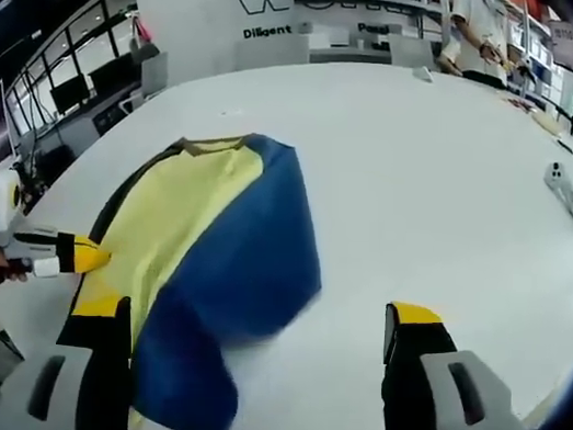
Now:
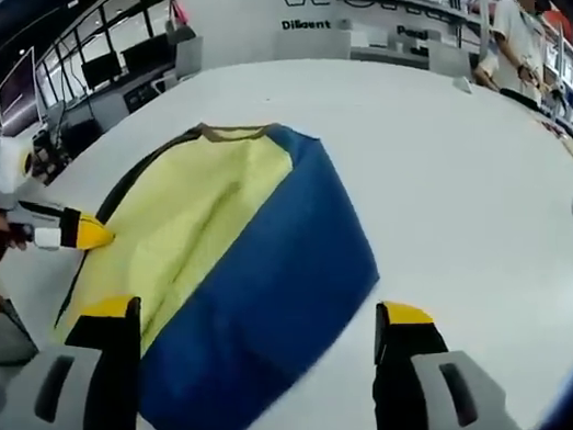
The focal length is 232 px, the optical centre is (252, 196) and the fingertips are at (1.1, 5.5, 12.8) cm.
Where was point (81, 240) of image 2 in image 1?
[78, 264]
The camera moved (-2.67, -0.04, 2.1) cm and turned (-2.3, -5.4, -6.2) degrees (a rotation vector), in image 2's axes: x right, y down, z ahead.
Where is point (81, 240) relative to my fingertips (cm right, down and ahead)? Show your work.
Match in image 1: (78, 264)
Lens distortion: too large to triangulate
Depth ≈ 20.0 cm
Right of the camera ≈ -18.8 cm
Down from the camera ≈ 4.8 cm
From the fingertips = (right, down, depth) - fingertips = (-18.8, 4.8, 20.0) - (1.1, 5.5, 12.8) = (-19.9, -0.7, 7.2) cm
Would the fingertips close on that exact spot? no
